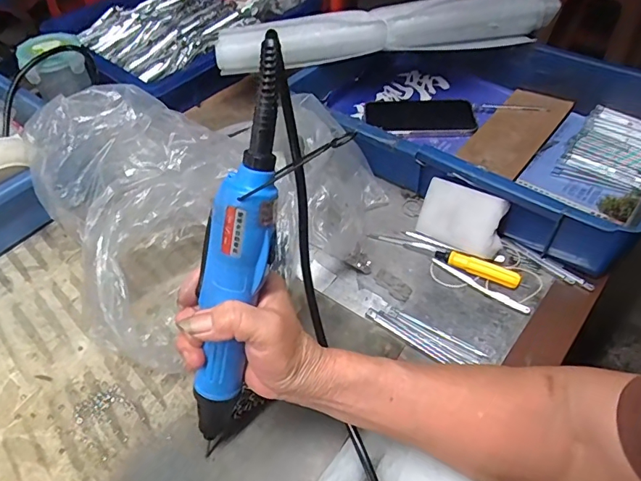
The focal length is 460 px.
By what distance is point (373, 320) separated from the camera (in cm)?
42.8

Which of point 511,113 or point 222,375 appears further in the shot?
point 511,113

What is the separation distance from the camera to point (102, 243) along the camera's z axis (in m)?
0.353

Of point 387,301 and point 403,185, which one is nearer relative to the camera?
point 387,301

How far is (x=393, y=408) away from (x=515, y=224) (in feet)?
0.776

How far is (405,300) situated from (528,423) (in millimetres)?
169

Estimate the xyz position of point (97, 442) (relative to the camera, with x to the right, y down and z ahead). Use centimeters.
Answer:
(-18.1, 16.4, 37.3)

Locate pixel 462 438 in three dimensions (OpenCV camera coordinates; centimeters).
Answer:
(9.4, 13.1, 30.3)

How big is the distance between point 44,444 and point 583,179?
1.920 ft

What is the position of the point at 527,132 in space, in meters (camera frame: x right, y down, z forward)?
(0.256, -0.133, 0.569)

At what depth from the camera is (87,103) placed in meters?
0.405

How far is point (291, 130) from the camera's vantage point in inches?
12.32

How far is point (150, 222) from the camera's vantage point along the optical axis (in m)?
0.392

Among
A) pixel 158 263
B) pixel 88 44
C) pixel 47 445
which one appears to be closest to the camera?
pixel 47 445

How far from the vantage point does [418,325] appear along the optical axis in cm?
42.5

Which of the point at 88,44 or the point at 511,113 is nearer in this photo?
the point at 511,113

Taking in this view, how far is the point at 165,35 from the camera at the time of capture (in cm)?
65.0

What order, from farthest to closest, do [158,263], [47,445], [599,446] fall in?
[158,263] → [47,445] → [599,446]

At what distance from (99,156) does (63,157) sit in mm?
30

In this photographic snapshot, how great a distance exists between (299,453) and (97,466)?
159 mm

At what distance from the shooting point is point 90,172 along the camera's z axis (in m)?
0.417

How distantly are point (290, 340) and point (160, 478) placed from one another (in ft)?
0.557

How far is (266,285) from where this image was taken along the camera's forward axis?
306mm
